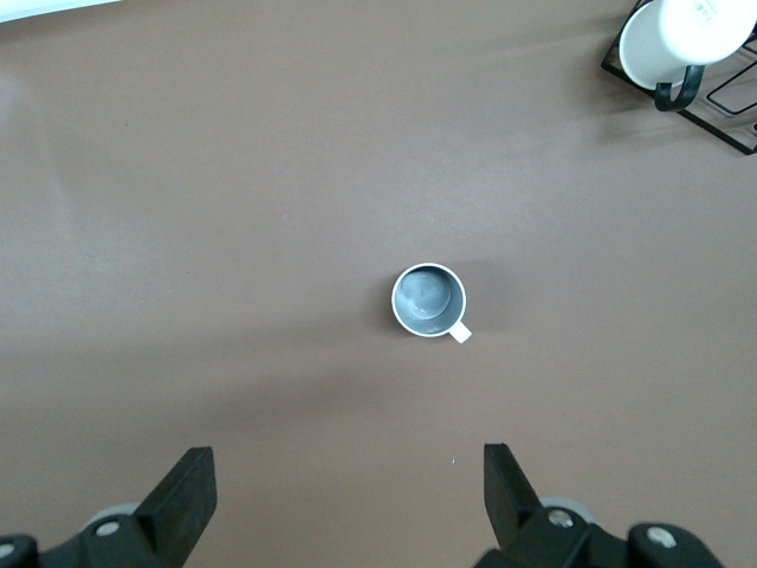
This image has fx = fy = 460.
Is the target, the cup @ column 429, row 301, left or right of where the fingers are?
Right.

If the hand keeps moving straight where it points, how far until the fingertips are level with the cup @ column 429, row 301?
433 millimeters.

